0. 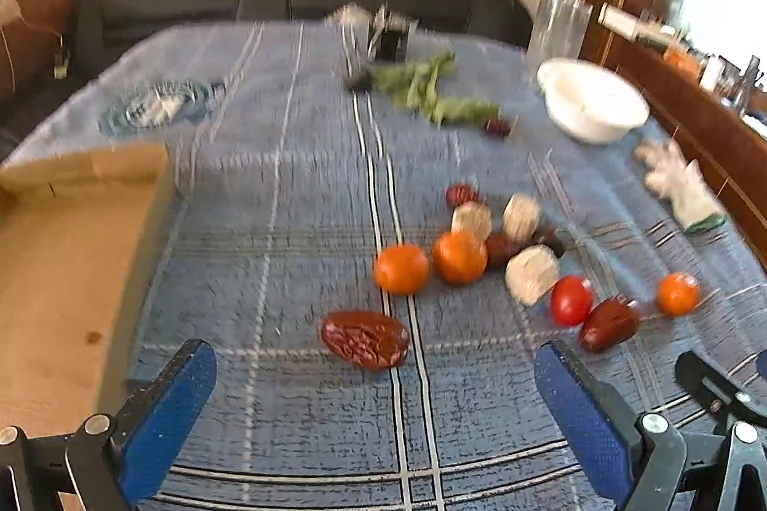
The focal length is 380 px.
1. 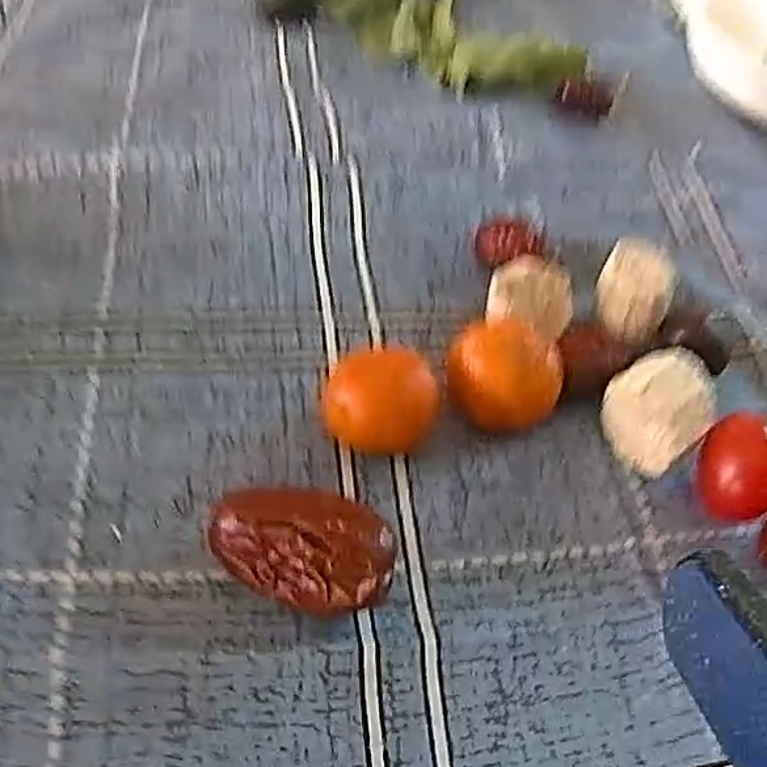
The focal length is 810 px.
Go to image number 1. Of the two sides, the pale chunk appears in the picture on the right.
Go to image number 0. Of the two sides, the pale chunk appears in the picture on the right.
